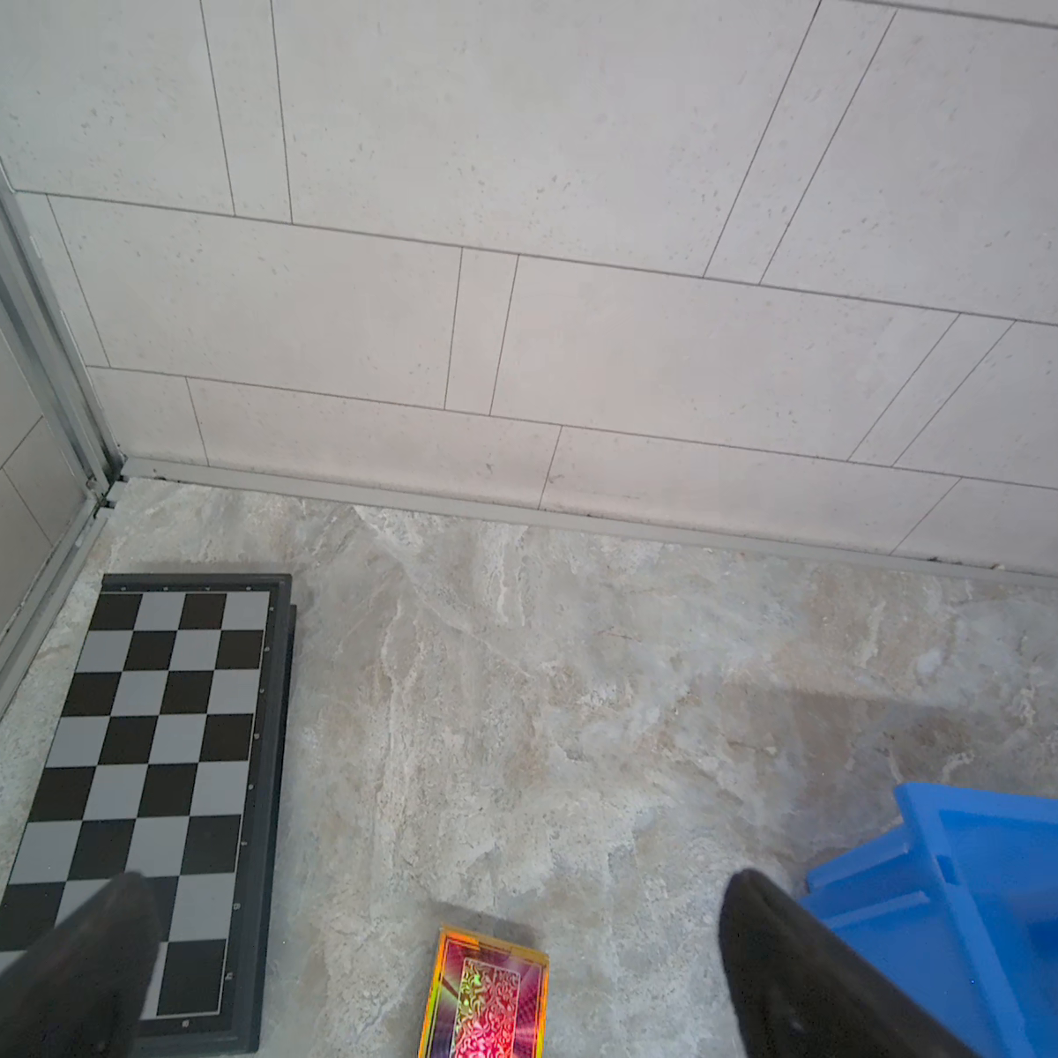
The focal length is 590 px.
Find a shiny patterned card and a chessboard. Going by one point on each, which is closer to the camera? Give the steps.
Shiny patterned card: at (485, 1019), depth ~ 28.5 cm
Chessboard: at (161, 777), depth ~ 32.2 cm
Compare the depths: 28.5 < 32.2
Answer: shiny patterned card
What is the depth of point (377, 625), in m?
0.428
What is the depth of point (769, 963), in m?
0.083
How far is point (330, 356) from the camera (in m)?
0.439
